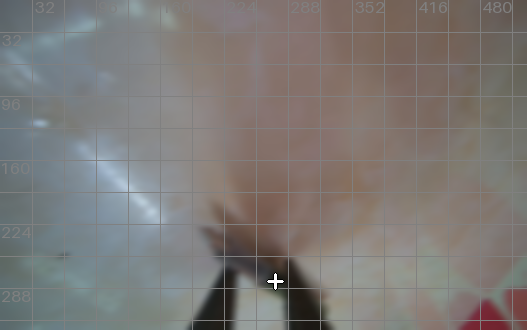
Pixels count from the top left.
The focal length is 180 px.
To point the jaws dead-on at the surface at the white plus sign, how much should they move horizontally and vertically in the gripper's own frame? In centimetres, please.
Right: 0.9 centimetres, then down: 0.5 centimetres

